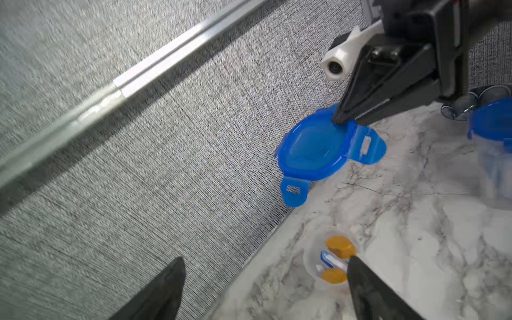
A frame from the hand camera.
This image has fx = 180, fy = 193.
**Question:** Is the blue lid at <313, 150> located on the left relative to the gripper in this image? (Y/N)
**Answer:** N

**Question:** In gripper-forward terms, how far away is the blue lid at <313, 150> from the tips, in centimetres? Roughly is fine. Tell me briefly.
**Answer:** About 10 cm along the axis.

**Question:** What is the vertical displacement of the blue lid at <313, 150> from the gripper axis in the gripper's frame, in centimetres? Roughly is fine. Tell me briefly.
**Answer:** 2 cm up.

